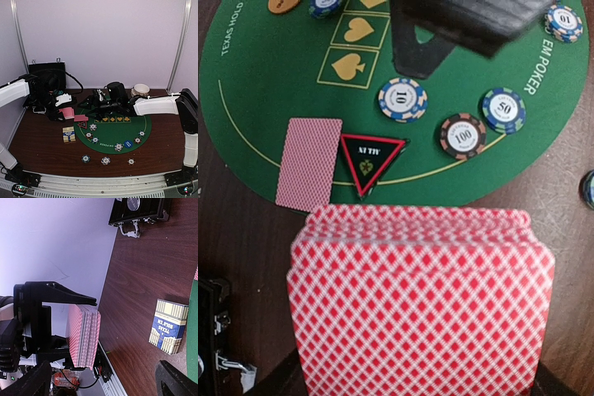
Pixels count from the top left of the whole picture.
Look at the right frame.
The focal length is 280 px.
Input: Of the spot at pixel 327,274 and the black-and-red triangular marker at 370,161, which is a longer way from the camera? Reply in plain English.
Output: The black-and-red triangular marker at 370,161 is further away.
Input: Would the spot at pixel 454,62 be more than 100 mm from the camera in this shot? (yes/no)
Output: yes
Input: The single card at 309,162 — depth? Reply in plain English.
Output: Roughly 252 mm from the viewpoint.
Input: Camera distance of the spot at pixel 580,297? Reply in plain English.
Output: Around 223 mm.
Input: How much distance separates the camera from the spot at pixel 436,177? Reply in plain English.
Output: It's roughly 242 mm from the lens.
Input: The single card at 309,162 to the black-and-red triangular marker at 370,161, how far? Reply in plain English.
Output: My estimate is 62 mm.
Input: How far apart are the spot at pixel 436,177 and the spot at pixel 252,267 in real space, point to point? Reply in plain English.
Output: Around 216 mm, point to point.
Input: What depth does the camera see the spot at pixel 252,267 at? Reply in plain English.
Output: I'd say 271 mm.
